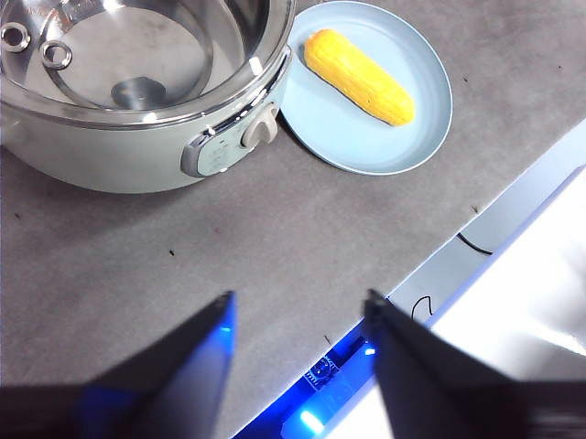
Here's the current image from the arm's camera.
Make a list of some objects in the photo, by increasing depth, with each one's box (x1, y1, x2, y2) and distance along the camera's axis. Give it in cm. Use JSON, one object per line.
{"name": "silver metal pot", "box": [0, 0, 295, 193], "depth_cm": 36.5}
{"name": "yellow corn cob", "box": [304, 29, 415, 125], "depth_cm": 41.6}
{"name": "light blue plate", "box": [282, 1, 452, 176], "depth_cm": 42.6}

